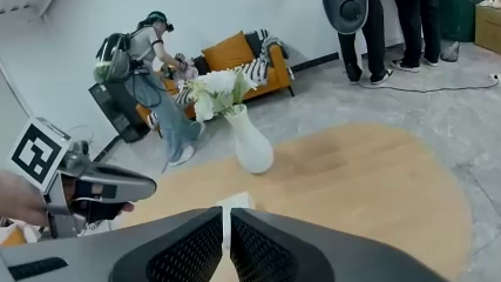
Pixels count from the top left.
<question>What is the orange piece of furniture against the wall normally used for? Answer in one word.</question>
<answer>Sitting</answer>
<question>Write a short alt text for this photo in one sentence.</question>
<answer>A tilted view from a gripper over a light wooden table, with people standing in the room beyond.</answer>
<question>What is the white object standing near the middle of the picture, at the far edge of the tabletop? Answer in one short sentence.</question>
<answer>It is a white vase holding white flowers.</answer>
<question>What's the vase at (251, 143)'s width?</question>
<answer>7.7 centimeters</answer>
